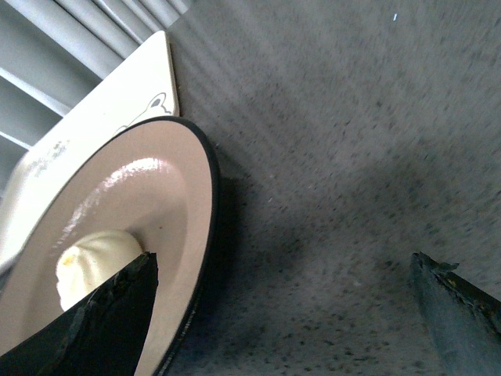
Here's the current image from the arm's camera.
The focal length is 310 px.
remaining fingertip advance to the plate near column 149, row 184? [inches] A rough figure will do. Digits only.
5
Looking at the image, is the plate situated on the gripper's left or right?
left
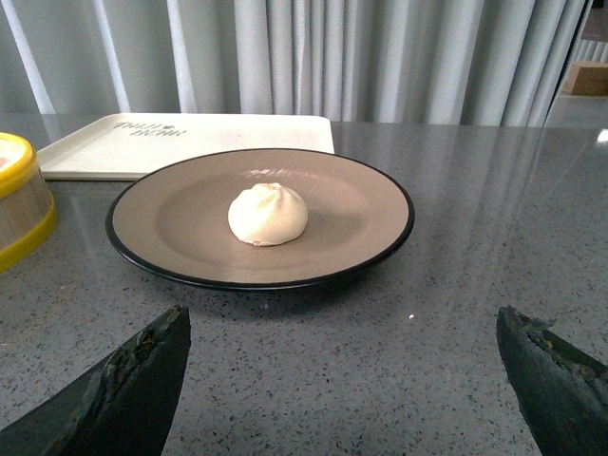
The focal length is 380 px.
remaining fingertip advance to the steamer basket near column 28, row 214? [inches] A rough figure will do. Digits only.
8
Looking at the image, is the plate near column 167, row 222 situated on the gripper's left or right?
left
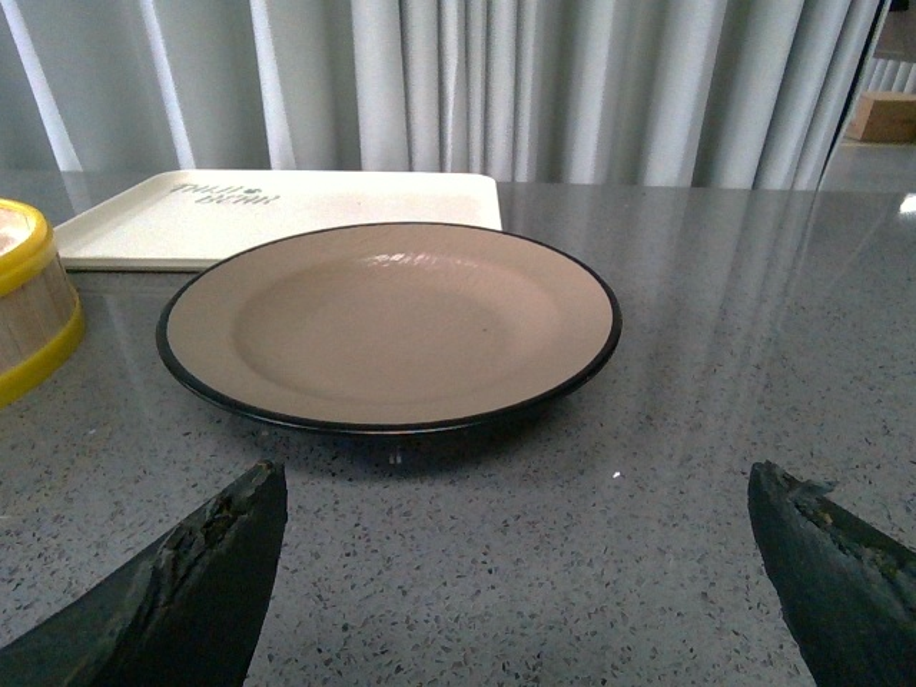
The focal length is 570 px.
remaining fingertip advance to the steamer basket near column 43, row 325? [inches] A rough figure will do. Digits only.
8
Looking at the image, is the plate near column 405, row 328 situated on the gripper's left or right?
left
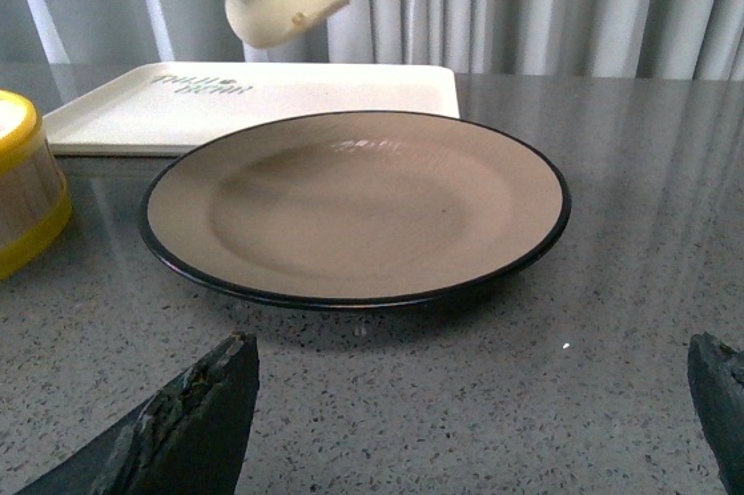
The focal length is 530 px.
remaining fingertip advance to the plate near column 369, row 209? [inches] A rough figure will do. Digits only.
8
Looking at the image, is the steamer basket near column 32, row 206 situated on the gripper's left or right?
left
